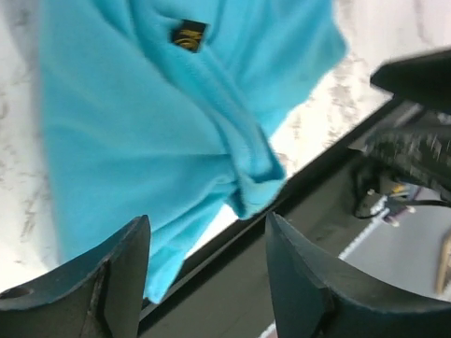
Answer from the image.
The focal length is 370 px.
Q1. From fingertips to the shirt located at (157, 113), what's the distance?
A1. about 6.5 centimetres

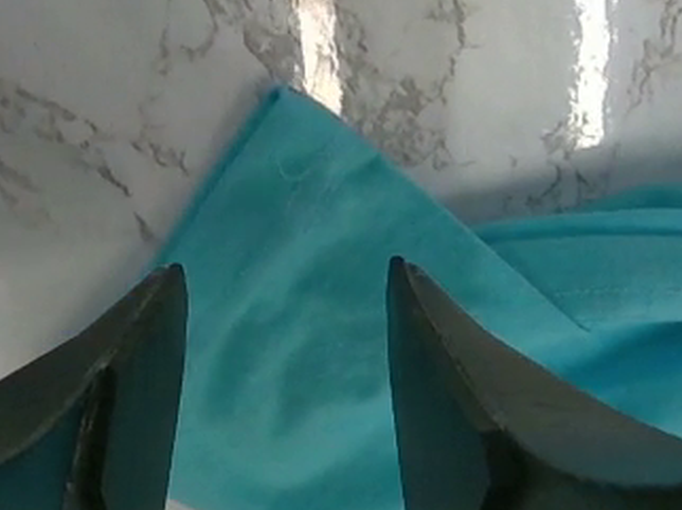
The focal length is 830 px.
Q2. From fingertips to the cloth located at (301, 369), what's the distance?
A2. about 3.1 centimetres

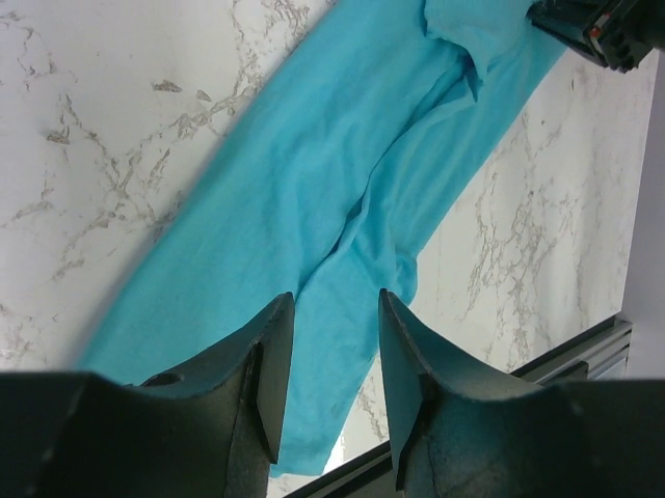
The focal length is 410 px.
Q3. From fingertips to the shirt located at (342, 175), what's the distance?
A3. about 17.2 centimetres

